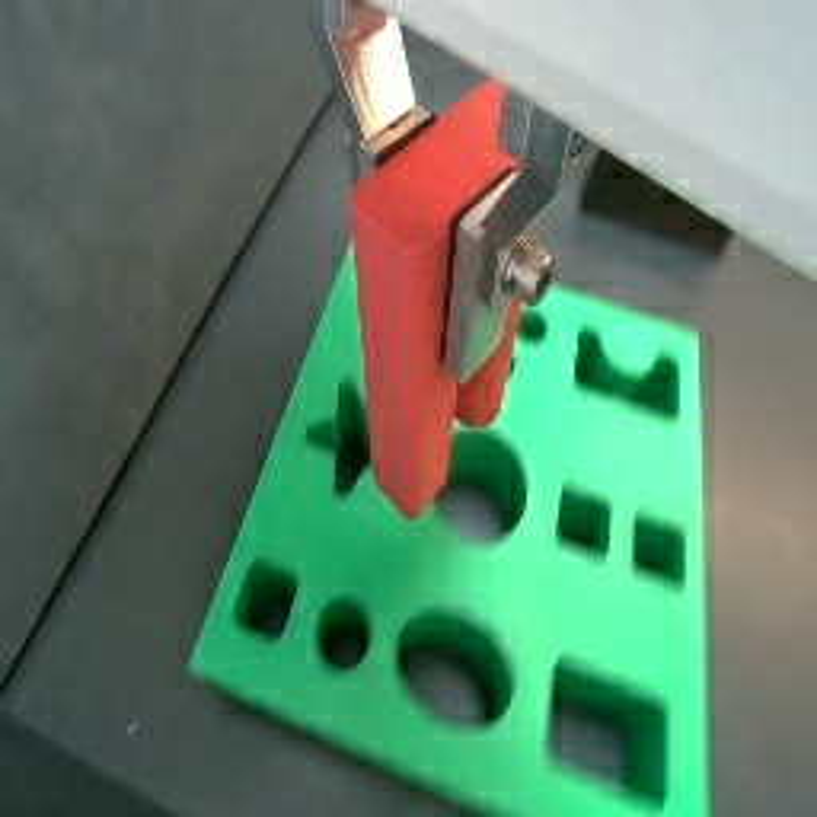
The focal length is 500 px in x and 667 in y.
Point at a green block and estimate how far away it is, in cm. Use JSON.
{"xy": [480, 607], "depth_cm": 24.2}
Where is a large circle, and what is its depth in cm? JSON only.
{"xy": [454, 668], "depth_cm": 27.5}
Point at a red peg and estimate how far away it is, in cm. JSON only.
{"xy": [416, 320], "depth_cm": 12.1}
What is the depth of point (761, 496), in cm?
32.5
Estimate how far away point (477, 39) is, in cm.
7.8
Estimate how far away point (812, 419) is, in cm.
35.0
